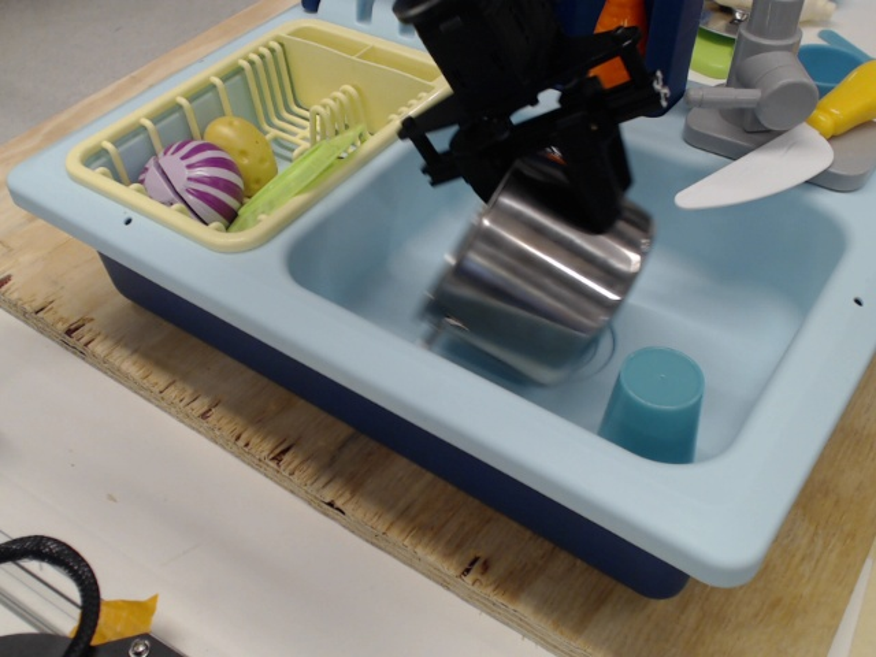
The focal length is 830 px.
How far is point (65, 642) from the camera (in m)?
0.266
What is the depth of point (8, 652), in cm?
26.4
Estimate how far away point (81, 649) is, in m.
0.264
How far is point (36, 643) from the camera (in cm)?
26.6
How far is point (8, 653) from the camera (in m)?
0.264
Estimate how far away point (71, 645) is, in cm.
26.5
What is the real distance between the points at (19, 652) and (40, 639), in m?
0.007
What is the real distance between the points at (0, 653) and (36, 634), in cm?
1.1
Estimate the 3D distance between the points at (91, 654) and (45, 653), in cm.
1.5
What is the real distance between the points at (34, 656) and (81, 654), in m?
0.015
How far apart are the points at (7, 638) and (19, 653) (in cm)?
0.8
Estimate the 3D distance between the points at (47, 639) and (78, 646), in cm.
1.1
